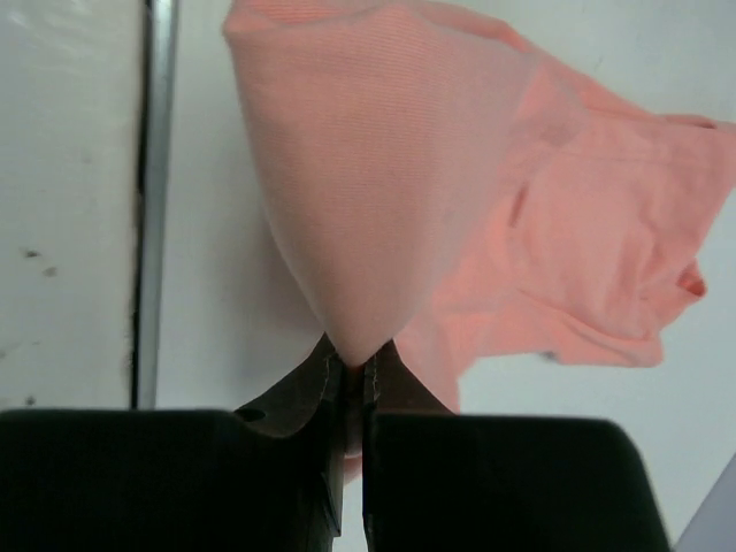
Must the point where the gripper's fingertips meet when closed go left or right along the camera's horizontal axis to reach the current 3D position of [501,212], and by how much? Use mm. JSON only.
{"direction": "right", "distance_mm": 82}

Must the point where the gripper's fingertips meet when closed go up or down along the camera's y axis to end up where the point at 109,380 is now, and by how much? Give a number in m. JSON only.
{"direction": "down", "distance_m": 0.041}

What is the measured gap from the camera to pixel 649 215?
12.82 inches

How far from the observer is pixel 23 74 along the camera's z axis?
0.18m

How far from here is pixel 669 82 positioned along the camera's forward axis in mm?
303

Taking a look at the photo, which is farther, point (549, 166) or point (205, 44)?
point (549, 166)

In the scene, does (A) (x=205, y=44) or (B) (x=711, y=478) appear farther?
(B) (x=711, y=478)

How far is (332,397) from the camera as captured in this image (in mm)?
85

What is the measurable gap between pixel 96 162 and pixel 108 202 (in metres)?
0.02

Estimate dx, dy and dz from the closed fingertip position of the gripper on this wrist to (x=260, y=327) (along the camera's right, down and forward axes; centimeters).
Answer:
(-6.5, 1.4, 12.4)

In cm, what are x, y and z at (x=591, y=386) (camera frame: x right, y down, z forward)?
(20.0, 10.6, 42.0)

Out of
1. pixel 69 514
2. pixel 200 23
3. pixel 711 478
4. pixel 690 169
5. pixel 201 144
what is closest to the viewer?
pixel 69 514

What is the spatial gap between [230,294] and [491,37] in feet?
0.65

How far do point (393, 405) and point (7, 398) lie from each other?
0.25 m

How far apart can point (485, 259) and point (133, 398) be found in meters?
0.23

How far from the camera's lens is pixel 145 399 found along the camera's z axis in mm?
266

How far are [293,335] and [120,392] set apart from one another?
0.10 m

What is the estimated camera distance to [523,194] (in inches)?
11.11

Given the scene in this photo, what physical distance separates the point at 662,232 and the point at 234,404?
32.8 centimetres

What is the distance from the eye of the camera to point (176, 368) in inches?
10.42

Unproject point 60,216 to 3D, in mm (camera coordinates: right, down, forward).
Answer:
(-148, -27, 208)

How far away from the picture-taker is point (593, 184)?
0.30 meters

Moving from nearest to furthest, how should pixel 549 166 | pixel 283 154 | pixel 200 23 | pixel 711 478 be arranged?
pixel 283 154, pixel 200 23, pixel 549 166, pixel 711 478

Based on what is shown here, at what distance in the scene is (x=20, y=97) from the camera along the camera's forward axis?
0.601 feet

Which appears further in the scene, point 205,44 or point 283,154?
point 205,44

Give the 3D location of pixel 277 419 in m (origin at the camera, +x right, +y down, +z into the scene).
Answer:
(-0.016, 0.023, 0.071)

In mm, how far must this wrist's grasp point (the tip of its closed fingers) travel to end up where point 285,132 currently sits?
67
